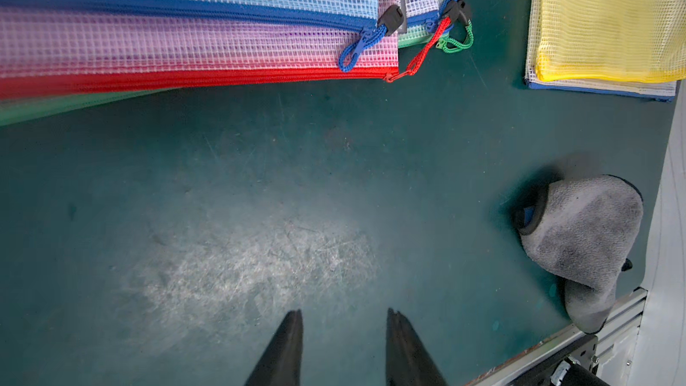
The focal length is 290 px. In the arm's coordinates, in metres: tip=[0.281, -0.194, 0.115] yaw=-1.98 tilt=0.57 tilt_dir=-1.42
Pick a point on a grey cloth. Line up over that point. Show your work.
Grey cloth: at (582, 230)
Going straight down, the gripper lands at: (273, 228)
Offset right in the picture ≈ 0.321 m
Offset up in the picture ≈ -0.049 m
Picture right, in the arm's axes = (cos(yaw), sin(yaw)) = (cos(-1.98), sin(-1.98)) = (-0.398, -0.917)
Picture up, in the arm's axes = (-sin(yaw), cos(yaw)) = (0.917, -0.398)
Move = offset right × picture right + offset up × picture up = 0.321 × (-0.398, -0.917) + (-0.049) × (0.917, -0.398) = (-0.173, -0.275) m
Goal = tip + move = (0.281, -0.194) + (-0.173, -0.275) = (0.108, -0.469) m
Distance to move = √((-0.173)² + (-0.275)²) = 0.325 m
Already lined up (within 0.02 m)? 0.325 ≥ 0.02, so no
